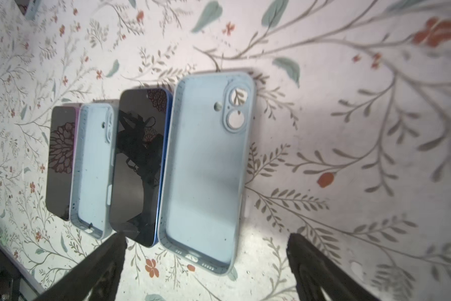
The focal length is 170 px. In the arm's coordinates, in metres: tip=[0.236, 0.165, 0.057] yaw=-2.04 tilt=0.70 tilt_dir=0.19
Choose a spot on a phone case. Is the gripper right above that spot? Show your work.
Phone case: at (207, 153)
Going straight down, the gripper lands at: (233, 217)
Error right in the image ≈ -0.024 m
Error up in the image ≈ 0.049 m
Image right, in the arm's axes = (cos(yaw), sin(yaw)) = (cos(-2.04), sin(-2.04)) = (-0.452, -0.892)
Image up, in the arm's axes = (-sin(yaw), cos(yaw)) = (0.892, -0.452)
Move = error right × image right + error up × image up = -0.024 × (-0.452, -0.892) + 0.049 × (0.892, -0.452) = (0.055, -0.001) m
Goal = tip + move = (0.236, 0.165) + (0.055, -0.001) = (0.291, 0.164) m
Distance to move = √(0.055² + (-0.001)²) = 0.055 m
Lined up (within 0.02 m)? 0.055 ≥ 0.02, so no
